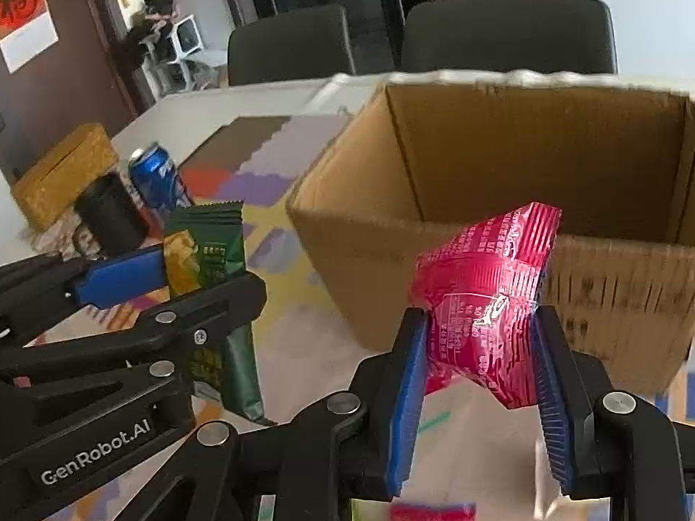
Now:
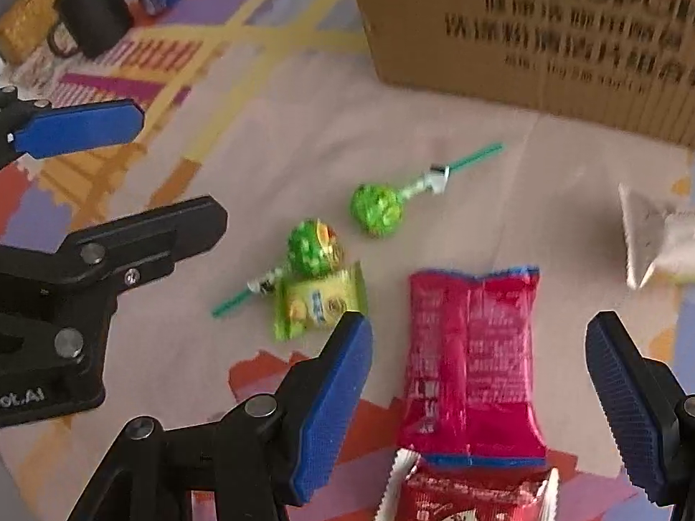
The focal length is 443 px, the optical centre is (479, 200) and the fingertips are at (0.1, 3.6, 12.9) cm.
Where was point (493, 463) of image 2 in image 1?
out of view
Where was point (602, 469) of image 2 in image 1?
out of view
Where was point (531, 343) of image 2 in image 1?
out of view
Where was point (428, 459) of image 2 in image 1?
out of view
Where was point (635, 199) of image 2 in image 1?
[545, 454]
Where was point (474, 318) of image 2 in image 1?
out of view
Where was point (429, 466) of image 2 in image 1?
out of view
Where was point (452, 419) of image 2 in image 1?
out of view
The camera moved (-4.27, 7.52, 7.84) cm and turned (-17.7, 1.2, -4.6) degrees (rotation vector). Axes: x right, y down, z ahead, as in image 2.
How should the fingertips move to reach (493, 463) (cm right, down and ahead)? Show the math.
Match in image 1: out of view, so can't triangulate
Estimated depth ≈ 14.2 cm
Right of the camera ≈ 0.5 cm
Down from the camera ≈ 9.7 cm
From the fingertips = (right, down, depth) - fingertips = (0.5, 9.7, 14.2) - (0.1, 3.6, 12.9) = (0.4, 6.1, 1.3) cm
Between the fingers? no
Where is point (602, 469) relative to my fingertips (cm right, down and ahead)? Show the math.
Match in image 1: out of view, so can't triangulate
Estimated depth ≈ 14.3 cm
Right of the camera ≈ 4.7 cm
Down from the camera ≈ 10.3 cm
From the fingertips = (right, down, depth) - fingertips = (4.7, 10.3, 14.3) - (0.1, 3.6, 12.9) = (4.6, 6.7, 1.4) cm
Between the fingers? no
